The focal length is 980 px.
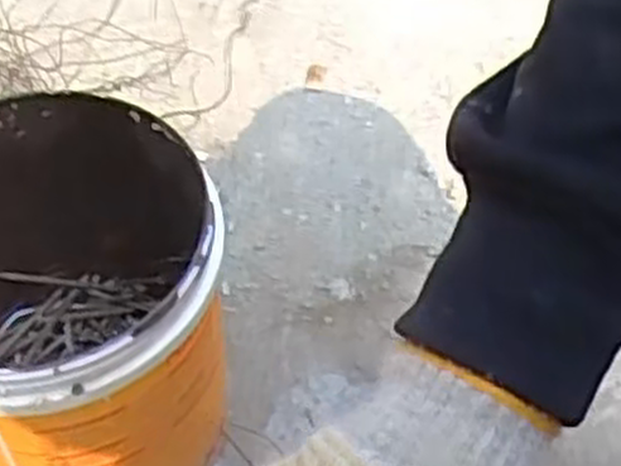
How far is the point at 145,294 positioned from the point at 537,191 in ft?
1.03

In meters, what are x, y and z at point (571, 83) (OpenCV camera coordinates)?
(0.073, -0.042, 0.281)

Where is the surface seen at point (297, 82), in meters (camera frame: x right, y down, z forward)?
(-0.009, -0.103, 0.675)

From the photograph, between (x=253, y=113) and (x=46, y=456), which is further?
(x=253, y=113)

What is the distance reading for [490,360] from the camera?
0.890 feet

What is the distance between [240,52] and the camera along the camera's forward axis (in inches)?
27.11

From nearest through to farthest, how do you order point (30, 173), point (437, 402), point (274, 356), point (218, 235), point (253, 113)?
1. point (437, 402)
2. point (218, 235)
3. point (30, 173)
4. point (274, 356)
5. point (253, 113)

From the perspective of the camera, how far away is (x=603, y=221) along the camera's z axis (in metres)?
0.27

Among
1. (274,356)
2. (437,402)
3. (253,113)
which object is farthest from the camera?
(253,113)

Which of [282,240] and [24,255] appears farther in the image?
[282,240]

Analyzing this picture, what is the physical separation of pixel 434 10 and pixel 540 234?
470 millimetres

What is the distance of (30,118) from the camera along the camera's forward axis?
1.477 ft

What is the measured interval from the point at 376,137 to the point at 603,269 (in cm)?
38.3

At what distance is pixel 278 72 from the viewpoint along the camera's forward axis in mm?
681

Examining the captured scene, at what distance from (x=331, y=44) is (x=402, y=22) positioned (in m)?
0.06

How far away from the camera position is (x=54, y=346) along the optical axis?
52.0 centimetres

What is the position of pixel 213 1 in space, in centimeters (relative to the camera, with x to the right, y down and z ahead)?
(-7.0, -16.6, 70.4)

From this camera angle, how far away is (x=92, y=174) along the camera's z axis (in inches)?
19.42

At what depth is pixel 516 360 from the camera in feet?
0.89

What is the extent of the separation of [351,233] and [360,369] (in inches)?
3.62

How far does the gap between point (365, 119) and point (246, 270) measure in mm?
144

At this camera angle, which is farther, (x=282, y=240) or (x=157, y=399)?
(x=282, y=240)

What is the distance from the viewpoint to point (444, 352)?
10.94 inches
